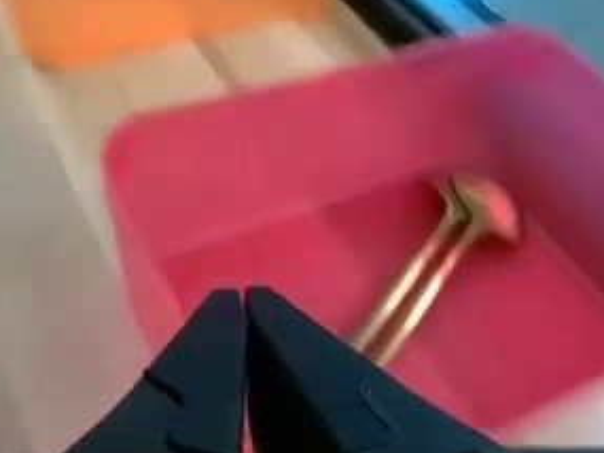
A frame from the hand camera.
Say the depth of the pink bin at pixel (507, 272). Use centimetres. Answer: It's roughly 28.9cm from the lens.
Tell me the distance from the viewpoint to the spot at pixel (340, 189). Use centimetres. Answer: I'd estimate 29.1cm.
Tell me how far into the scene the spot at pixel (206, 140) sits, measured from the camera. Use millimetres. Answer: 233mm.
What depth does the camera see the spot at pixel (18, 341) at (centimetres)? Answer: 22.4cm.
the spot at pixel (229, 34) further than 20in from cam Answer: nope
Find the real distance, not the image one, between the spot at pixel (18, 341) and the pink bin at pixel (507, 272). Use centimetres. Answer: Somewhere around 18.8cm.
